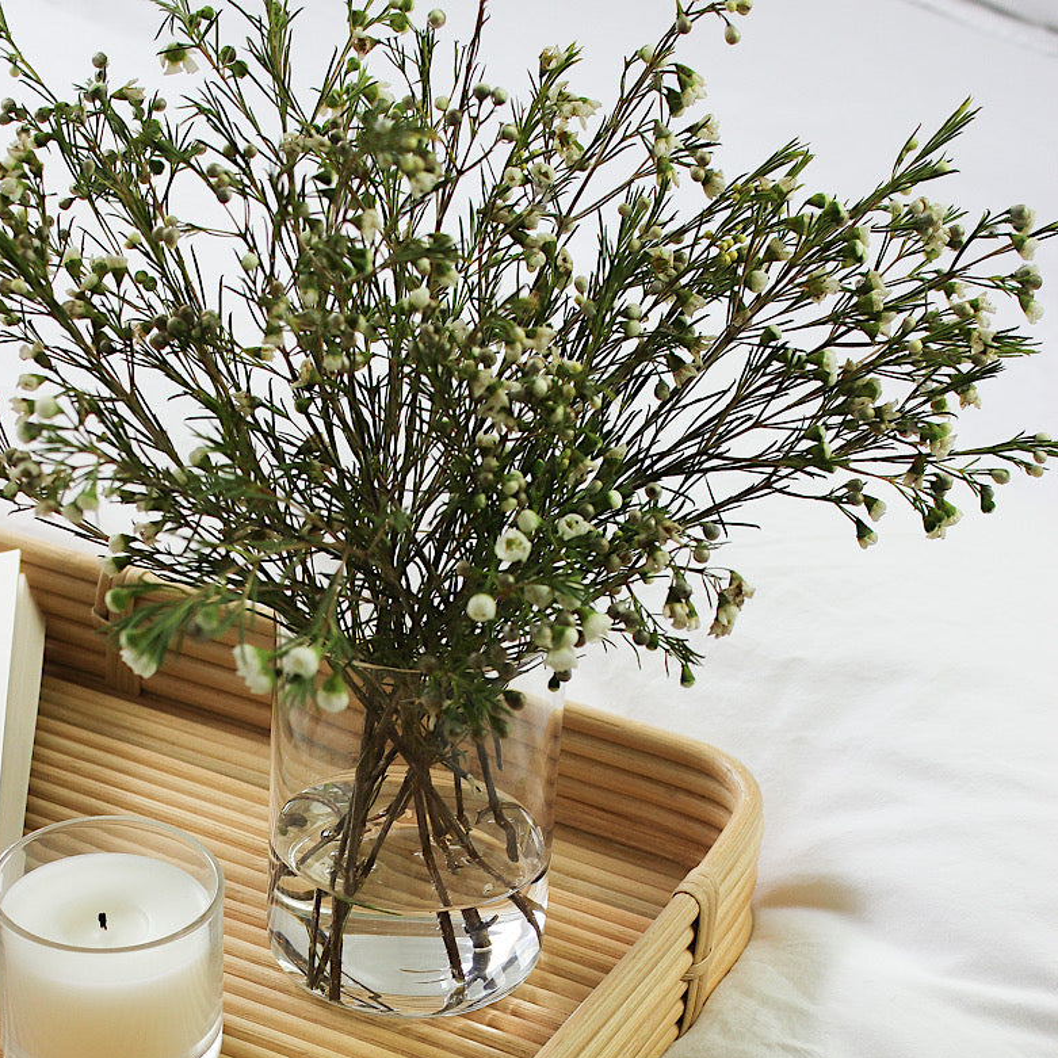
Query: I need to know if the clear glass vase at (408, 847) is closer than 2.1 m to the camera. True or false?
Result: true
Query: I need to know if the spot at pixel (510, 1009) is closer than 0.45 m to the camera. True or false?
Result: false
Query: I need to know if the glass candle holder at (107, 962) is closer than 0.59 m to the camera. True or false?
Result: false
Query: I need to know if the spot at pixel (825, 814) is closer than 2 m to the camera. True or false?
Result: true
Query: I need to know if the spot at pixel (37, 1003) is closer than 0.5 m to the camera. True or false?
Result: false
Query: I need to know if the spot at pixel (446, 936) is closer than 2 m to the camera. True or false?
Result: true
